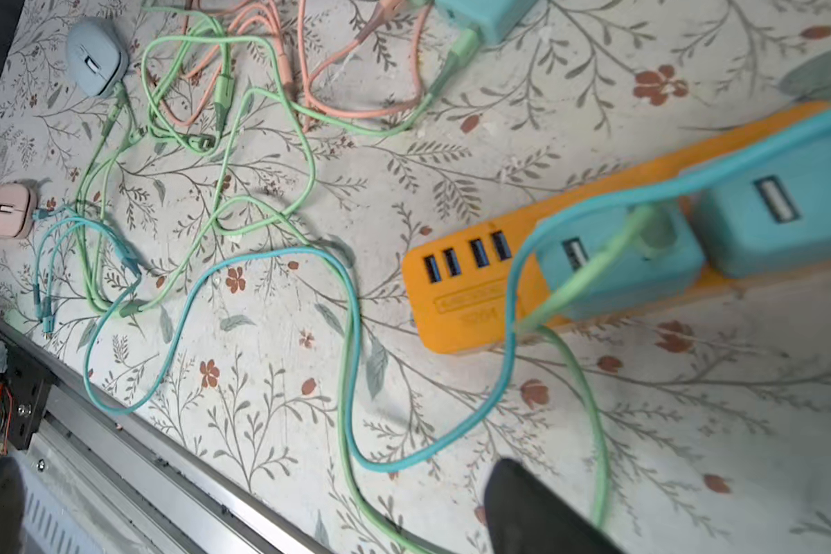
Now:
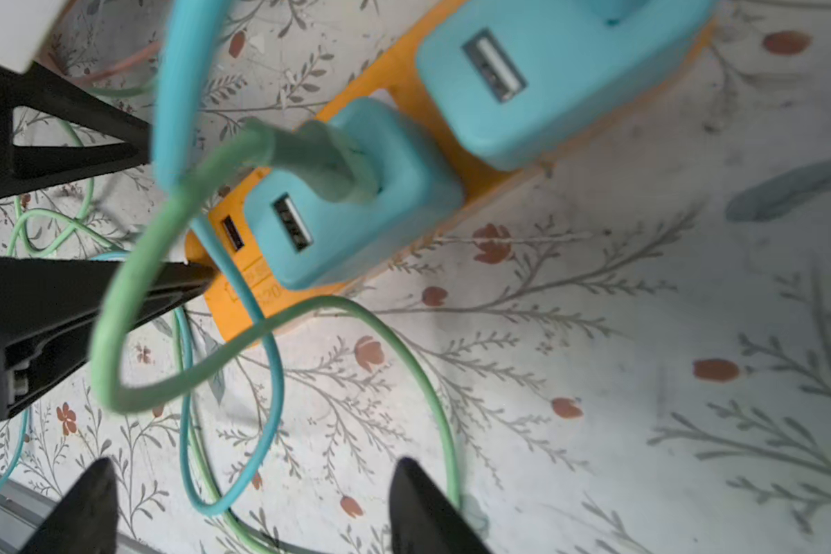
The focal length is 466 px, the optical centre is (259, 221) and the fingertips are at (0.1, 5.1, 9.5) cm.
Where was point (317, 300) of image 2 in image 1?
[507, 336]
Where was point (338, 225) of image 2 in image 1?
[625, 267]
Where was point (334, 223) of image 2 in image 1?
[623, 264]
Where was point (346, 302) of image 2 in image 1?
[523, 347]
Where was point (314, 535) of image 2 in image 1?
[439, 531]
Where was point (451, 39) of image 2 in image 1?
[746, 173]
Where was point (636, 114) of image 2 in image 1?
out of view
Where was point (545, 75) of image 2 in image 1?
[816, 215]
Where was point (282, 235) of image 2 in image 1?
[567, 264]
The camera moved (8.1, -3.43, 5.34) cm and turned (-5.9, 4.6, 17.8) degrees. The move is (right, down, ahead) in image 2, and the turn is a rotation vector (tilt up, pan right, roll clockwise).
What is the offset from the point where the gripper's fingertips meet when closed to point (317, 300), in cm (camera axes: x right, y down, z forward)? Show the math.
Same point in image 1: (507, 336)
Lens distortion: small
Without the rotation = (507, 336) rotated by (5.9, -4.6, -17.8) degrees = (473, 212)
Shift in x = 473 − 317 = 156 px
Pixels from centre = 473 − 259 = 214 px
Depth = (focal length × move right − pixels from centre × move ahead) / shift = (466 × 8.1 − 214 × 5.34) / 156 = (3774.6 − 1142.76) / 156 = 2631.84 / 156 = 16.9 cm
Right of the camera ≈ 2.1 cm
Down from the camera ≈ 2.7 cm
From the fingertips = (right, down, depth) − fingertips = (2.1, 2.7, 16.9) − (0.1, 5.1, 9.5) = (2.0, -2.4, 7.4) cm
Between the fingers? no
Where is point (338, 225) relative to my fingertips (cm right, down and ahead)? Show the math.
Same point in image 1: (625, 267)
Lens distortion: small
Without the rotation = (625, 267) rotated by (5.9, -4.6, -17.8) degrees = (560, 116)
Shift in x = 560 − 338 = 222 px
Pixels from centre = 560 − 259 = 301 px
Depth = (focal length × move right − pixels from centre × move ahead) / shift = (466 × 8.1 − 301 × 5.34) / 222 = (3774.6 − 1607.34) / 222 = 2167.26 / 222 = 9.8 cm
Right of the camera = (x − centre x) × depth / focal length = (338 − 259) × 9.8 / 466 = 1.7 cm
Down from the camera = (y − centre y) × depth / focal length = (225 − 221) × 9.8 / 466 = 0.1 cm
From the fingertips = (right, down, depth) − fingertips = (1.7, 0.1, 9.8) − (0.1, 5.1, 9.5) = (1.6, -5.0, 0.3) cm
Between the fingers? no
